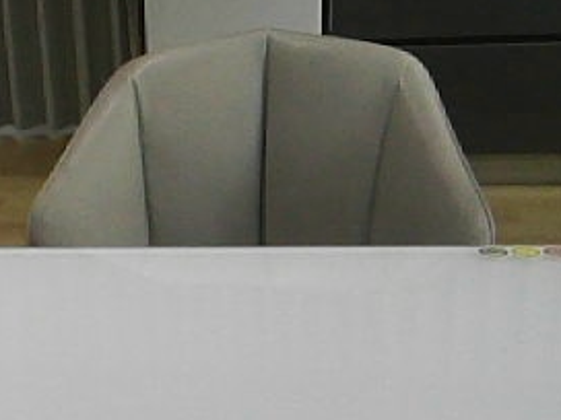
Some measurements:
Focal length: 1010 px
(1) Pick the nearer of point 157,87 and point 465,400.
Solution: point 465,400
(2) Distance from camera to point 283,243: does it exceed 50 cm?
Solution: yep
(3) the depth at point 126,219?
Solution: 108.7 cm
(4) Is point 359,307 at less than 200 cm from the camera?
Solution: yep
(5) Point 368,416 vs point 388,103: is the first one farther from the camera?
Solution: nope
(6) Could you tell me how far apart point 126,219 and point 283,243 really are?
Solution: 17.3 cm
